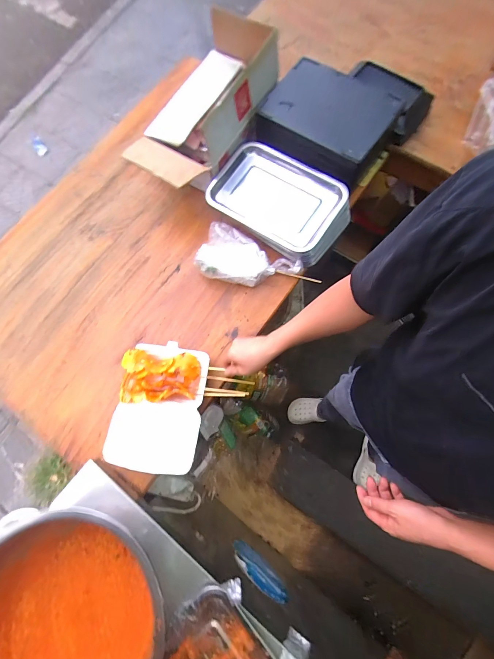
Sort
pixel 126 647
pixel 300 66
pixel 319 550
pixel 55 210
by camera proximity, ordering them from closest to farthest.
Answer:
1. pixel 126 647
2. pixel 300 66
3. pixel 55 210
4. pixel 319 550

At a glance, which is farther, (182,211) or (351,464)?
(351,464)

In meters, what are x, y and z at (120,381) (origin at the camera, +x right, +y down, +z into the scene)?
(-0.292, 0.121, 0.660)

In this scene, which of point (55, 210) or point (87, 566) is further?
point (55, 210)

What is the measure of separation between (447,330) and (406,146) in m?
0.748

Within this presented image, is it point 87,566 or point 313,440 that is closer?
point 87,566

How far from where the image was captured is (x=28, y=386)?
70.3 cm

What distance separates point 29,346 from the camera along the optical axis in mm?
725

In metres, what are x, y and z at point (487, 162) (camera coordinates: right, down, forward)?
(0.185, -0.129, 0.220)

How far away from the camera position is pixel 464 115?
0.779 metres

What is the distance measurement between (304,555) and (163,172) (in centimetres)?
144.6

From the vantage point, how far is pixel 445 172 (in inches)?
30.36

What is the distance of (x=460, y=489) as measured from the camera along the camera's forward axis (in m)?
0.557

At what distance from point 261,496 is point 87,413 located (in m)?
0.894

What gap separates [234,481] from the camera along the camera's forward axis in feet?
4.052

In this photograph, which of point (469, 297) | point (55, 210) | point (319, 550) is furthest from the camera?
point (319, 550)

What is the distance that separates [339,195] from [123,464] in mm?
768

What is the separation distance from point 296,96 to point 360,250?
68.6 cm

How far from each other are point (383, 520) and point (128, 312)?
0.697 m

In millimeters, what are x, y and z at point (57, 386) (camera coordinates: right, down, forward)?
(-469, 140, 705)

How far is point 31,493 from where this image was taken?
54.74 inches

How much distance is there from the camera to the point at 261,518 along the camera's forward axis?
120.4cm

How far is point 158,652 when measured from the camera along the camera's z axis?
0.427 meters
